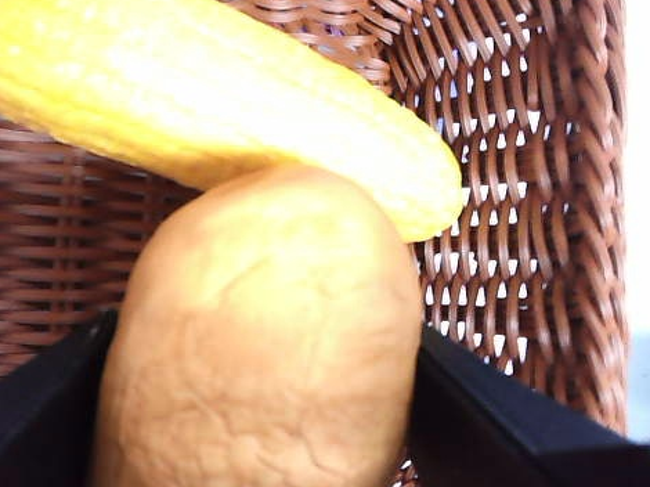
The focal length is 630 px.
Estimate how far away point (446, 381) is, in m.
0.100
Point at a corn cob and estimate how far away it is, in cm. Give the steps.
Pixel: (170, 75)
Opposite edges: (155, 170), (233, 8)
Span in the image = √((233 − 155)² + (170 − 8)²) = 180 px
True span ≈ 4.0 cm
Distance from the camera = focal length × true span ÷ span in the image = 630 × 4.0 ÷ 180 = 14.0 cm
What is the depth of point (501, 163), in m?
0.185
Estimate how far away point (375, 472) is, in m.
0.093
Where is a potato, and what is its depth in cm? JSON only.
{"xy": [263, 353], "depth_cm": 9.0}
